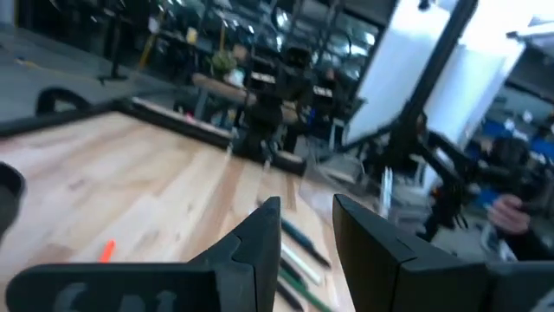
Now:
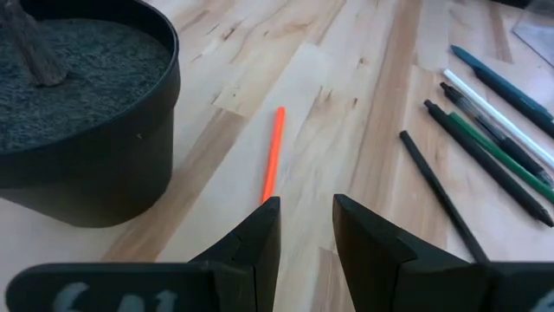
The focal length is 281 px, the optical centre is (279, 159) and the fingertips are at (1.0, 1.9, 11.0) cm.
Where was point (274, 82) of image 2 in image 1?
[111, 222]
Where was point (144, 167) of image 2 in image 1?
out of view
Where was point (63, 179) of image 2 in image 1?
out of view
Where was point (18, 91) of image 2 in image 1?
out of view
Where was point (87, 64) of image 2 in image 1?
out of view
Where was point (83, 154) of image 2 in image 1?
out of view
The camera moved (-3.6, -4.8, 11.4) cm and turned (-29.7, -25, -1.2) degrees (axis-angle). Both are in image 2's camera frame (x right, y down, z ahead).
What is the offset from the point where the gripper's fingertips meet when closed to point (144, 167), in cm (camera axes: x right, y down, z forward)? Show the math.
Match in image 1: out of view, so can't triangulate
Depth ≈ 15.3 cm
Right of the camera = (x - centre x) · depth / focal length = (144 - 279) · 15.3 / 281 = -7.4 cm
Down from the camera = (y - centre y) · depth / focal length = (167 - 159) · 15.3 / 281 = 0.4 cm
Offset = (right, down, depth) - fingertips = (-7.4, 0.4, 15.3) - (1.0, 1.9, 11.0) = (-8.4, -1.5, 4.3) cm
Would the fingertips close on that exact spot? no
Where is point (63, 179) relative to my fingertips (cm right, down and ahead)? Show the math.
Match in image 1: out of view, so can't triangulate
Depth ≈ 11.4 cm
Right of the camera = (x - centre x) · depth / focal length = (63 - 279) · 11.4 / 281 = -8.8 cm
Down from the camera = (y - centre y) · depth / focal length = (179 - 159) · 11.4 / 281 = 0.8 cm
Offset = (right, down, depth) - fingertips = (-8.8, 0.8, 11.4) - (1.0, 1.9, 11.0) = (-9.8, -1.1, 0.4) cm
Would the fingertips close on that exact spot? no
